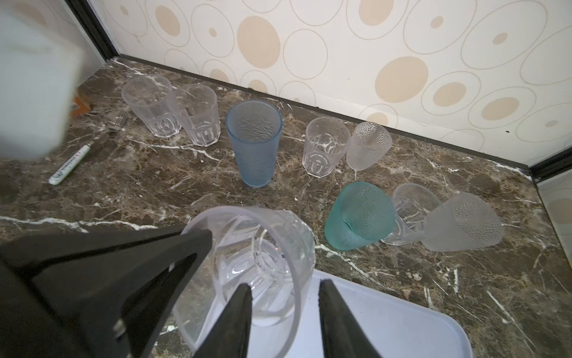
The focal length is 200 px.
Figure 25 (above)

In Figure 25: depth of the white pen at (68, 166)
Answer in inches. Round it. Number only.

14

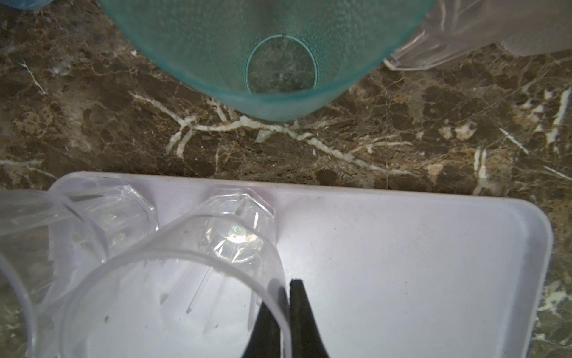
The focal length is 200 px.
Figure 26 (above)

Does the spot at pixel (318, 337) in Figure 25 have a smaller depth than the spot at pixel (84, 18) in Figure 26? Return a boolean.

False

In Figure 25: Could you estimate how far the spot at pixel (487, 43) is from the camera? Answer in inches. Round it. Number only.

14

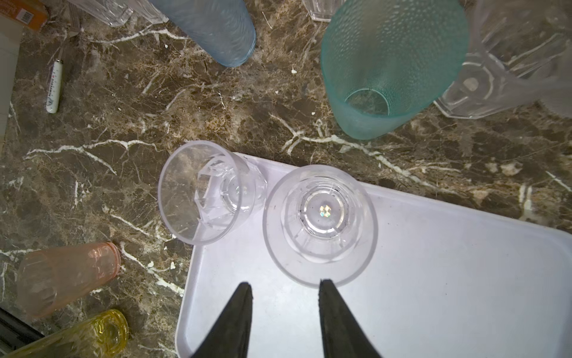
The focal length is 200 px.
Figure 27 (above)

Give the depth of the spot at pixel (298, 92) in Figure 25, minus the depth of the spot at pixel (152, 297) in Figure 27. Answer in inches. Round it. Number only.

10

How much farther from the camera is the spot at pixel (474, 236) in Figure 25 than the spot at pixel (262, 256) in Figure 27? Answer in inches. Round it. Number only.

2

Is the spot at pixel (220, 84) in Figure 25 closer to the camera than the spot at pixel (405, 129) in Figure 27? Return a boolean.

False

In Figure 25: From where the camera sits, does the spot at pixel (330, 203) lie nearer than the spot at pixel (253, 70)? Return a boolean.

True

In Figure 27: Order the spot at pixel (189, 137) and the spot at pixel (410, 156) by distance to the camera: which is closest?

spot at pixel (410, 156)

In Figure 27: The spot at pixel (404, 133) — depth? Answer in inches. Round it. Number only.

9

